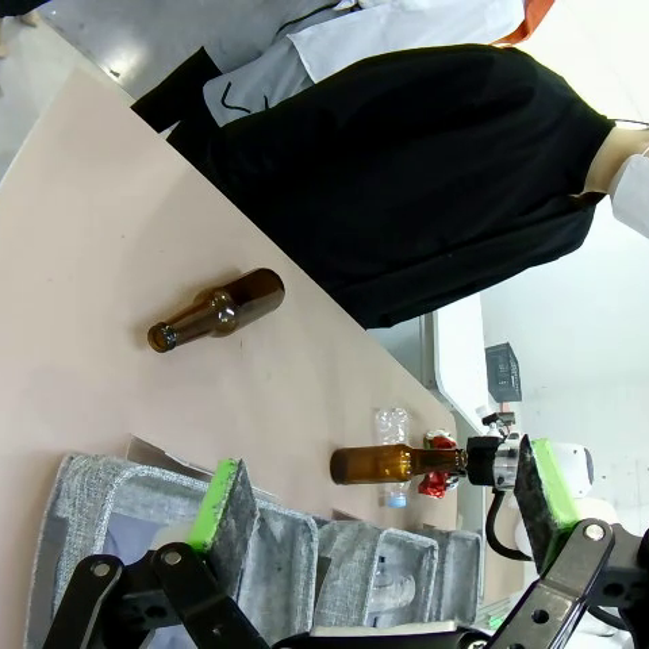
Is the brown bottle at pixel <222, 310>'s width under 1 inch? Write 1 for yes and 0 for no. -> 0
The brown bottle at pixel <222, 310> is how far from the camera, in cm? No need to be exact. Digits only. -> 49
